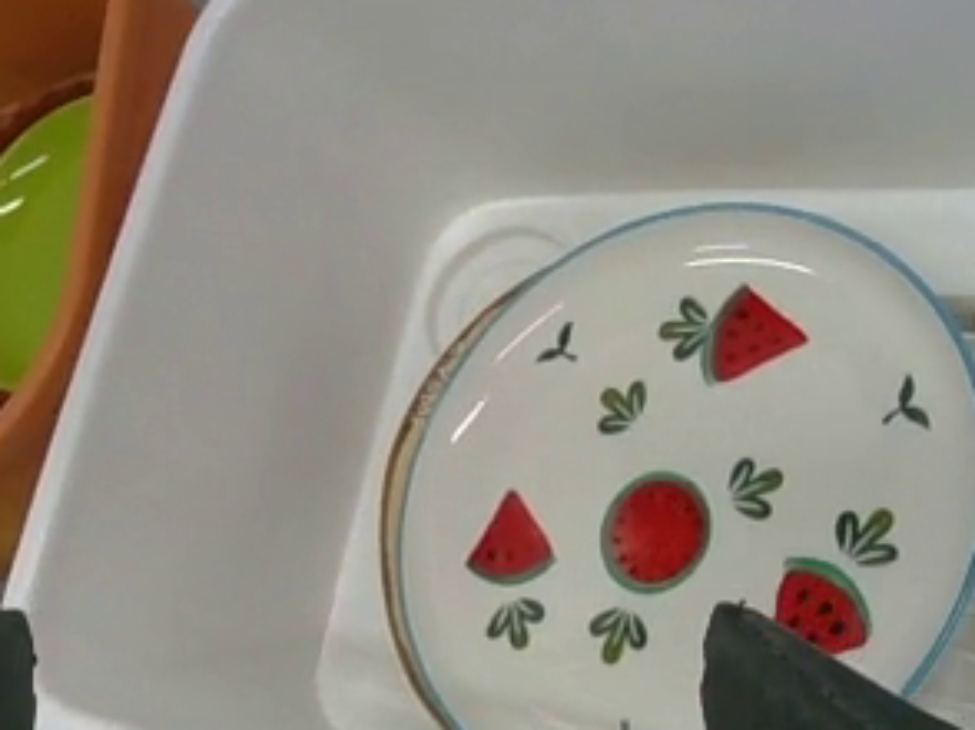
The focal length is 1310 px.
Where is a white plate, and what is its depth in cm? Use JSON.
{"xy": [727, 406], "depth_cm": 42.9}
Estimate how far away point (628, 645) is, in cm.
42.3
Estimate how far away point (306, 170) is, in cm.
49.6
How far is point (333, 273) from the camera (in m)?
0.52
